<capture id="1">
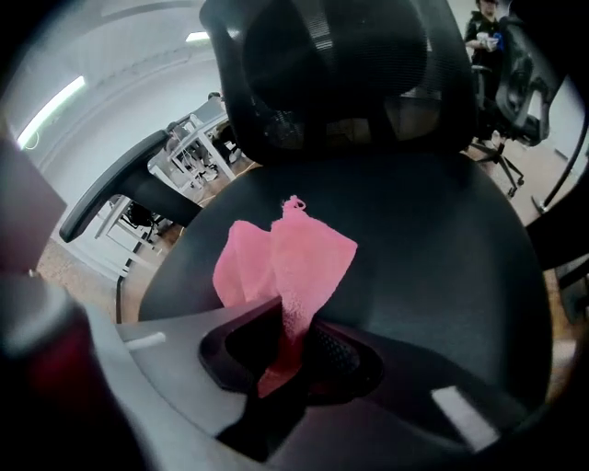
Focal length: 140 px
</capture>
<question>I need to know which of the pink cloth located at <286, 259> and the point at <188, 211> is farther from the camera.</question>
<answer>point at <188, 211></answer>
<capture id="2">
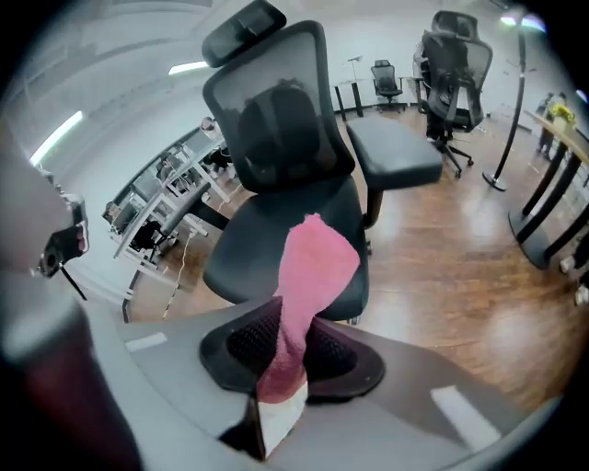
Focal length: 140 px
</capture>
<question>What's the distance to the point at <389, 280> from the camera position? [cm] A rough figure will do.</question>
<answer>62</answer>
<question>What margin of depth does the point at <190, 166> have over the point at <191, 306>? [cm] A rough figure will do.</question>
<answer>36</answer>
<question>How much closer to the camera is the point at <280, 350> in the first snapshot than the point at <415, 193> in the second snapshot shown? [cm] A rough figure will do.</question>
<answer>74</answer>
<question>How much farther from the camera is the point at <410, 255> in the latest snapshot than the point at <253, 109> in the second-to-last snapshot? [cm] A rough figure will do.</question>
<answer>42</answer>
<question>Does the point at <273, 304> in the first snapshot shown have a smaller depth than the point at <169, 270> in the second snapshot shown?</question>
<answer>Yep.</answer>
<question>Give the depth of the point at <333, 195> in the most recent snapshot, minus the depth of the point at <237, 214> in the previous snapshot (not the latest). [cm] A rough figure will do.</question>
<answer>20</answer>
